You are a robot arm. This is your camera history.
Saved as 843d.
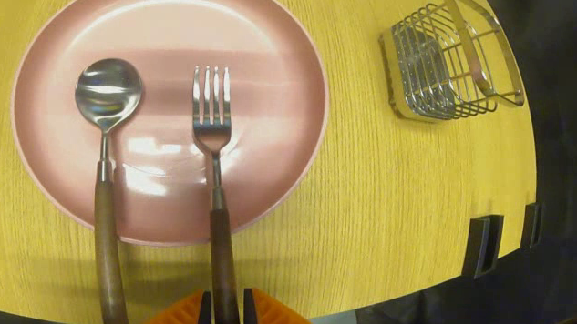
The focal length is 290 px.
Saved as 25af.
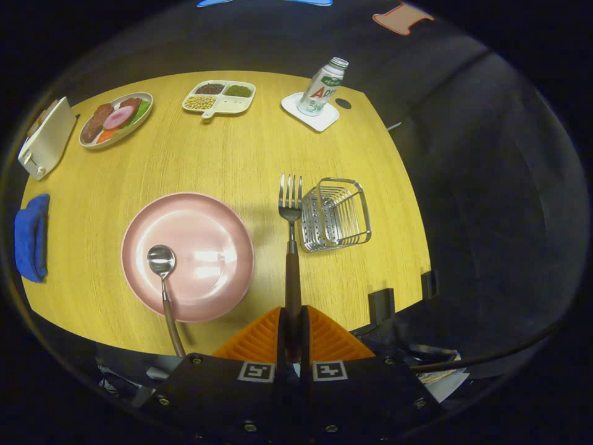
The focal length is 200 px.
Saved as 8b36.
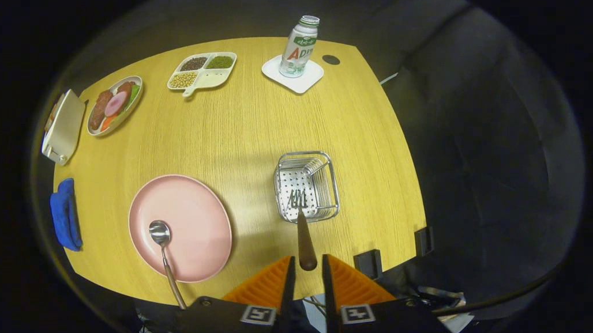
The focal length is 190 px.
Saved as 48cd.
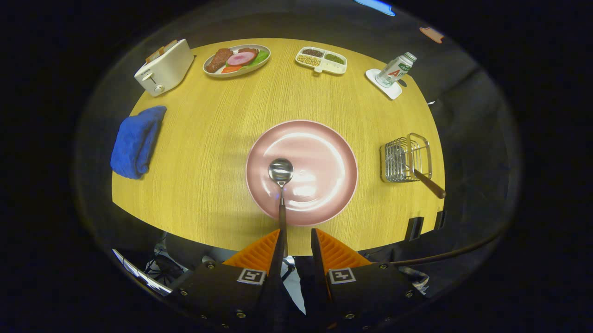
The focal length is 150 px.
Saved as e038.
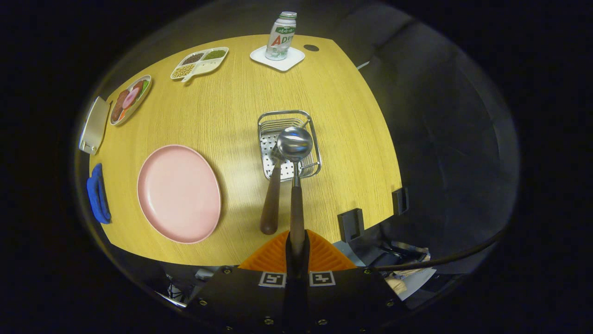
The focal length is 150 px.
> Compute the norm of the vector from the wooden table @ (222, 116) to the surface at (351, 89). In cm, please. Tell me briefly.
About 35.5cm, straight-line.
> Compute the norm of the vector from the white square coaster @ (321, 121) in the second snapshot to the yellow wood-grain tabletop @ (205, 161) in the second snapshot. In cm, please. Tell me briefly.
Estimated: 30.5cm.
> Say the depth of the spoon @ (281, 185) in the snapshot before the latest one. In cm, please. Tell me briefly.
Estimated at 25.4cm.
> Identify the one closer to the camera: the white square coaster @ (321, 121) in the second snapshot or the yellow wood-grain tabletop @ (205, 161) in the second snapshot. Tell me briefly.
The yellow wood-grain tabletop is nearer the lens.
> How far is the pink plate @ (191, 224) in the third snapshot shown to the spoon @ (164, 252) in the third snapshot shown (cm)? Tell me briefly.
8.9cm
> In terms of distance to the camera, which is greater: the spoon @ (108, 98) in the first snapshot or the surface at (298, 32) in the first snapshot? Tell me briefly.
The more distant is the surface at (298, 32) in the first snapshot.
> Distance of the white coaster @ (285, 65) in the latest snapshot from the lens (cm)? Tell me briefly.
About 30.5cm.
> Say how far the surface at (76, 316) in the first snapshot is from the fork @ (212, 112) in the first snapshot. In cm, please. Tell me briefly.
Straight line: 19.8cm.
